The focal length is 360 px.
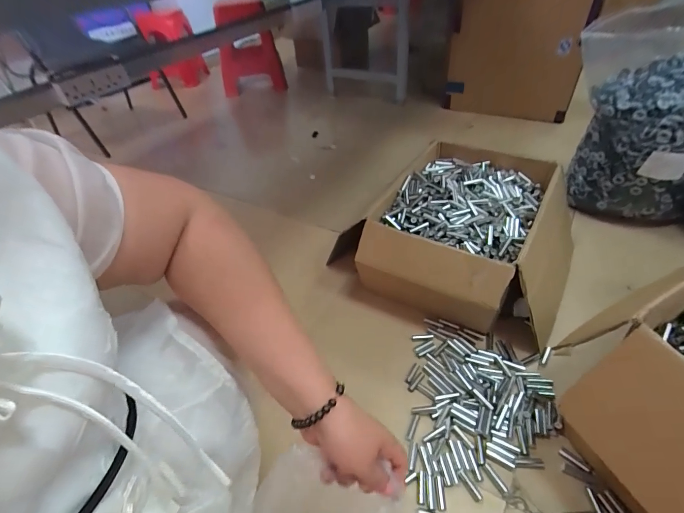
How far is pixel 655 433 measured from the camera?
0.474 meters

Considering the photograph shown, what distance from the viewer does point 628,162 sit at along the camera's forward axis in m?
0.938

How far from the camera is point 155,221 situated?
0.324 m

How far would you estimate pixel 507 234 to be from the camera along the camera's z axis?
2.723ft

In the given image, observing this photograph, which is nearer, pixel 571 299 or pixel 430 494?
pixel 430 494

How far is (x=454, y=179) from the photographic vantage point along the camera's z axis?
0.960 metres

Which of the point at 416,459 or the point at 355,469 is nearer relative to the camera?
the point at 355,469

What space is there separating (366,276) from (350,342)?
0.169 m

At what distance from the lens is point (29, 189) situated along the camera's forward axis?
0.638ft

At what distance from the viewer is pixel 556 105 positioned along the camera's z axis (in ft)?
5.035

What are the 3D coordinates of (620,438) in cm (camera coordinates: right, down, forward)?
(38.3, 25.0, 49.9)

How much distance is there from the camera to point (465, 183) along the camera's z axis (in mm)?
946

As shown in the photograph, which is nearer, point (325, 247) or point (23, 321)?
point (23, 321)

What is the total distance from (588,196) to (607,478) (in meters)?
0.780

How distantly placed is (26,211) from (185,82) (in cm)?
246.7

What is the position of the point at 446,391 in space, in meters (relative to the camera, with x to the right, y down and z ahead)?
(0.218, 0.281, 0.747)

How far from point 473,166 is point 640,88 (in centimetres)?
41.0

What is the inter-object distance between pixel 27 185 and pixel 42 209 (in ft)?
0.047

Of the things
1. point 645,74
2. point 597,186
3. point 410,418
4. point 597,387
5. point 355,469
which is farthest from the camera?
point 597,186

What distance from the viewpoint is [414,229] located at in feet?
2.814

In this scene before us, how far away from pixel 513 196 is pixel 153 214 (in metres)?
0.868

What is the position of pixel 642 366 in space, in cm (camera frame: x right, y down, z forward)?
(40.0, 14.7, 48.3)

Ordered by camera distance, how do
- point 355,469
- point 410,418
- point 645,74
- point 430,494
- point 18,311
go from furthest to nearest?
point 645,74 > point 410,418 > point 430,494 > point 355,469 > point 18,311
